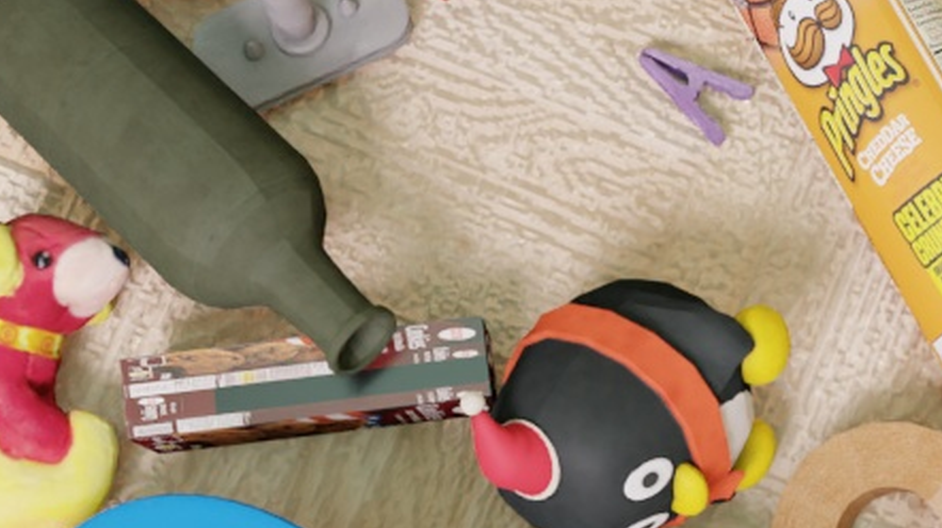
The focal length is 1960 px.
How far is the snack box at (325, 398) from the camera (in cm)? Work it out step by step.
Edges: (123, 410), (493, 367)
Real span: about 14.8 cm
Span in the image = sqrt((493 - 123)^2 + (410 - 367)^2) = 372 px
Depth = focal length * real span / span in the image = 1960 * 14.8 / 372 = 78.0 cm
